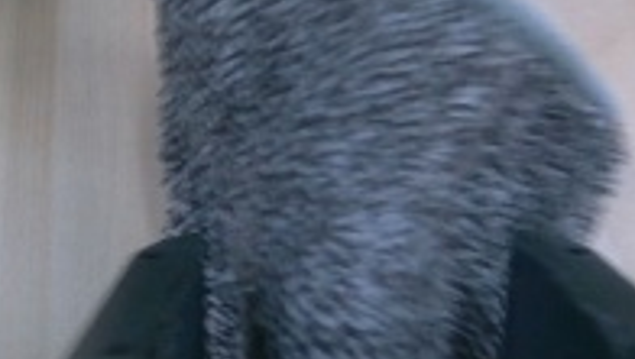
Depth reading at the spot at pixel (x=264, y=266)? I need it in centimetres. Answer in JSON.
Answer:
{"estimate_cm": 12.7}
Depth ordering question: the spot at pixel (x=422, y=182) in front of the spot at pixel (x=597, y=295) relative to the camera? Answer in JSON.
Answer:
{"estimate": false}
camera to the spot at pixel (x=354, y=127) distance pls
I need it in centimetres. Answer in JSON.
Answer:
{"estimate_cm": 14.2}
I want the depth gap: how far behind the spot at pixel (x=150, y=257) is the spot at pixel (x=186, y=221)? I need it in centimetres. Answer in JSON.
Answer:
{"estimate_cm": 3.9}
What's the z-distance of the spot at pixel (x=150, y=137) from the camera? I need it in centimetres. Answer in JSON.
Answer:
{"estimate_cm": 16.7}
